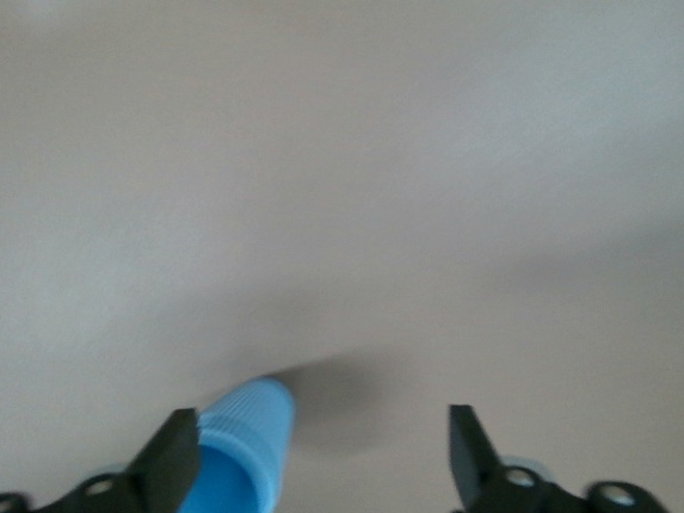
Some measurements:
Input: How far into the scene is point (23, 106), counting from the camera? Round it. Write numbers in words.
Output: Forty centimetres.
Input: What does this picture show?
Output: A blue, ribbed, cup-like object lies on a plain pale surface beside one of two black gripper fingers.
Input: Compare the depth of the blue cups at (242, 457) and point (511, 127). Which is farther?
Output: Point (511, 127).
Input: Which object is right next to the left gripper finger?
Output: A blue cup-like object
Input: distance camera point (439, 199)
Round it. Write numbers in words.
Output: Thirty-seven centimetres.
Input: Distance, point (439, 199) to point (190, 72)? Round it. Write numbers in words.
Output: Twenty-three centimetres.
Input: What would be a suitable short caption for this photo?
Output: Gripper near a blue cup
